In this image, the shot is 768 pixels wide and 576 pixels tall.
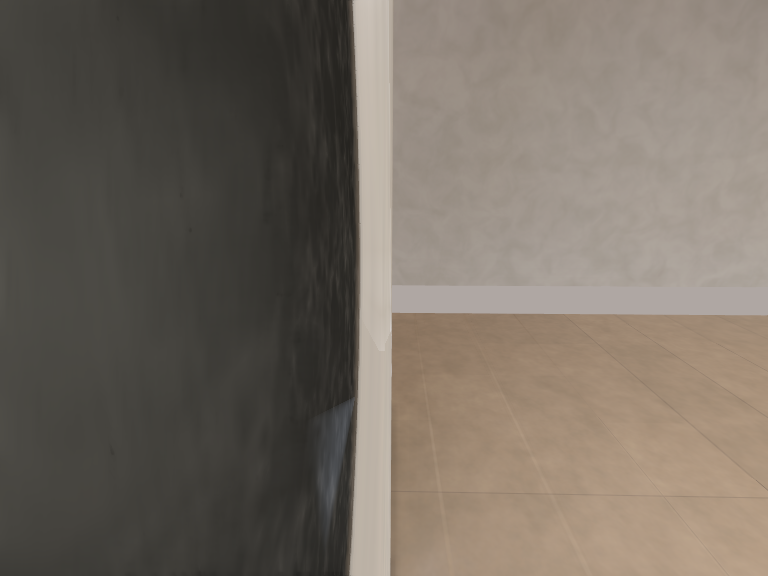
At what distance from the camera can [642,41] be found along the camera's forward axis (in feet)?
14.697

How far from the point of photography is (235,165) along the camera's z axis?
191mm

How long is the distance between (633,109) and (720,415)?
12.825 ft

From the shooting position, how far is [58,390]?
0.295ft

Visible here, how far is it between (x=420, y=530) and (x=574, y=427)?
4.422 ft

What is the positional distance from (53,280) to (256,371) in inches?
5.63

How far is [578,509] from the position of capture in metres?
1.906

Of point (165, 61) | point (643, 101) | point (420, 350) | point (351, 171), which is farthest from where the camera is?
point (643, 101)

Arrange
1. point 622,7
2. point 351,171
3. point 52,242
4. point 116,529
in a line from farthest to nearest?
point 622,7 > point 351,171 > point 116,529 > point 52,242

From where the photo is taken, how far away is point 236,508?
19.4 centimetres

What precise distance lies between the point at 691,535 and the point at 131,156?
2.591 metres

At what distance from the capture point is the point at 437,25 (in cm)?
447.7

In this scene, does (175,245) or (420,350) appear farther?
(420,350)

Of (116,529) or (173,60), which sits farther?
(173,60)

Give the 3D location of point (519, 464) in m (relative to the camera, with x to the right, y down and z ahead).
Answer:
(0.811, 1.056, 2.196)

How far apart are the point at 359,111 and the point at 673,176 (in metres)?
6.474

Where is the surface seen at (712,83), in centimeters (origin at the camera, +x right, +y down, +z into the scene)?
(412.0, -256.5, 460.2)

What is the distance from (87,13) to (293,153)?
0.207m

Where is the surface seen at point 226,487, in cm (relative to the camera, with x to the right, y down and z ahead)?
(-7.8, 9.9, 18.2)

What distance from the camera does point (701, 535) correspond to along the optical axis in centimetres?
177.1

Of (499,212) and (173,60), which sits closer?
(173,60)

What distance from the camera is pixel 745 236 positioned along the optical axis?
17.005ft

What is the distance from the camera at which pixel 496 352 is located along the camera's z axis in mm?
3522
